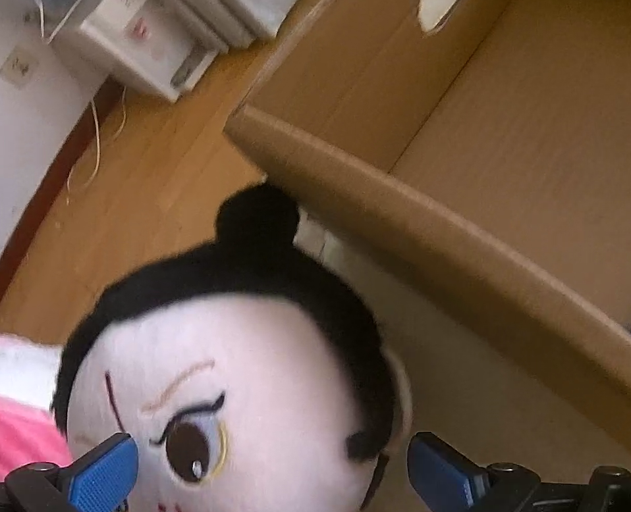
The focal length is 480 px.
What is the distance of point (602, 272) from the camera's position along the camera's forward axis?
0.665 ft

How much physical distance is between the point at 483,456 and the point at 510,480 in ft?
0.406

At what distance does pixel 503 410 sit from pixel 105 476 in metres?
0.165

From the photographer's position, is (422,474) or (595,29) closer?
(422,474)

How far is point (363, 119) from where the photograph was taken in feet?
0.721

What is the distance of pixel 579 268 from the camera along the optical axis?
0.679 feet

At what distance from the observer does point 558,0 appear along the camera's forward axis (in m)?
0.255

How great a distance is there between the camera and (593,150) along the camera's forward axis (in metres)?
0.222

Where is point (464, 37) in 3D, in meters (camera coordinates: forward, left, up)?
(0.248, -0.085, 0.123)

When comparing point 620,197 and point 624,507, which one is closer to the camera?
point 624,507

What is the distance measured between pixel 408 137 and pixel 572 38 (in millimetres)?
126

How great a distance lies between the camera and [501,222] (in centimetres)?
22.8

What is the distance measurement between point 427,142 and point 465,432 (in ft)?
0.482

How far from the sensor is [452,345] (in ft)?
0.702

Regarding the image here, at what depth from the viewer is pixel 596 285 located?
202 millimetres

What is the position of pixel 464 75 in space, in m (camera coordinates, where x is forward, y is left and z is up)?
(0.260, -0.086, 0.104)

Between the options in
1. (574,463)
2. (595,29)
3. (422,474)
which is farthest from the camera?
(595,29)
